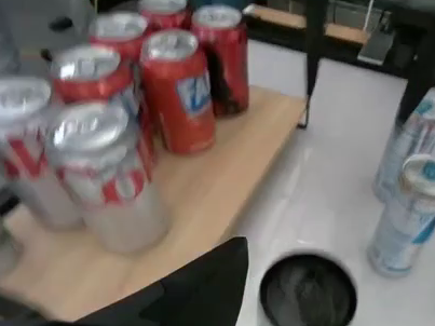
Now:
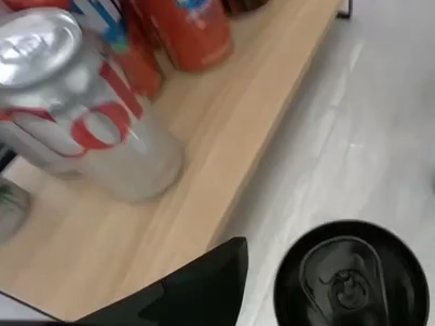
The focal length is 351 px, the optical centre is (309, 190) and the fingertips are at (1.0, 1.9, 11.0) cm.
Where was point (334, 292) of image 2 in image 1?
[299, 290]
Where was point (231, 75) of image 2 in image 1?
[211, 160]
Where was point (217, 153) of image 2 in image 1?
[198, 218]
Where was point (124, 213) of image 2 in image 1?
[113, 262]
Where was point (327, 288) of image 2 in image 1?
[295, 288]
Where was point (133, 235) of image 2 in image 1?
[118, 281]
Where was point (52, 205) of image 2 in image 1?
[43, 254]
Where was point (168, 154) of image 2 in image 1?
[161, 215]
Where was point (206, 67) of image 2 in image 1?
[193, 152]
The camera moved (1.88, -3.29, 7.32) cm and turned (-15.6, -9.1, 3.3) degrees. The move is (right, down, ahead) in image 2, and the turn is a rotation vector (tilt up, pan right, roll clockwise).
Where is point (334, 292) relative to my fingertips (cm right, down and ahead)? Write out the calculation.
Same point in image 1: (299, 290)
Lens distortion: small
Without the rotation = (299, 290) rotated by (15.6, 9.1, -3.3) degrees = (358, 191)
Shift in y = 191 − 292 = -101 px
Pixels from centre = 191 − 190 = 1 px
Depth = (focal length × move down − pixels from centre × move ahead) ÷ shift = (351 × (-3.29) − 1 × 7.32) ÷ (-101) = (-1154.79 − 7.32) ÷ (-101) = -1162.11 ÷ (-101) = 11.5 cm
Right of the camera = (x − centre x) × depth ÷ focal length = (334 − 309) × 11.5 ÷ 351 = 0.8 cm
Down from the camera = (y − centre y) × depth ÷ focal length = (292 − 190) × 11.5 ÷ 351 = 3.3 cm
From the fingertips = (right, down, depth) − fingertips = (0.8, 3.3, 11.5) − (1.0, 1.9, 11.0) = (-0.2, 1.4, 0.5) cm
If I closed now, would that point be between the fingertips? maybe
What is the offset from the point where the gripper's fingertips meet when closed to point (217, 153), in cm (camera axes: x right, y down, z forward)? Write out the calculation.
Same point in image 1: (198, 218)
Lens distortion: small
Without the rotation = (198, 218) rotated by (15.6, 9.1, -3.3) degrees = (255, 127)
Shift in x = 255 − 217 = 38 px
Pixels from centre = 255 − 309 = -54 px
Depth = (focal length × move right − pixels from centre × move ahead) ÷ shift = (351 × 1.88 − (-54) × 7.32) ÷ 38 = (659.88 − (-395.28)) ÷ 38 = 1055.16 ÷ 38 = 27.8 cm
Right of the camera = (x − centre x) × depth ÷ focal length = (217 − 309) × 27.8 ÷ 351 = -7.3 cm
Down from the camera = (y − centre y) × depth ÷ focal length = (153 − 190) × 27.8 ÷ 351 = -2.9 cm
From the fingertips = (right, down, depth) − fingertips = (-7.3, -2.9, 27.8) − (1.0, 1.9, 11.0) = (-8.3, -4.8, 16.8) cm
If I closed now, would that point be between the fingertips? no
